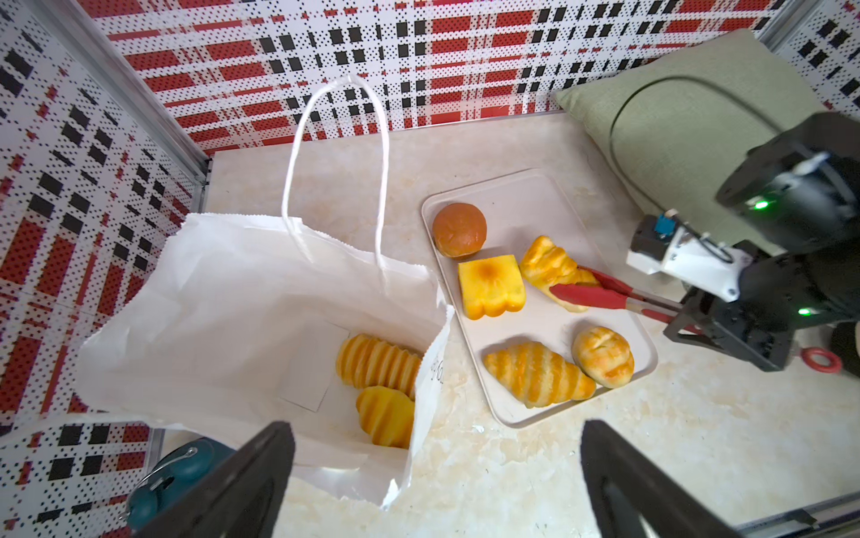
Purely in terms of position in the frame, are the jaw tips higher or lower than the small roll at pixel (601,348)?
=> lower
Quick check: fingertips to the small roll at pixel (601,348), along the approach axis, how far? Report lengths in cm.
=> about 25.6 centimetres
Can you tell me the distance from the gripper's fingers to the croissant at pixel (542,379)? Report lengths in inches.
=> about 13.3 inches
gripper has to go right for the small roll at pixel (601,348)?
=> yes
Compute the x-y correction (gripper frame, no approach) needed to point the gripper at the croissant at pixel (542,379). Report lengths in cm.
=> right: 13.9 centimetres, then down: 21.1 centimetres
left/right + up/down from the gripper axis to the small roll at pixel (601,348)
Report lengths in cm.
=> right: 22.8 centimetres, then down: 19.1 centimetres
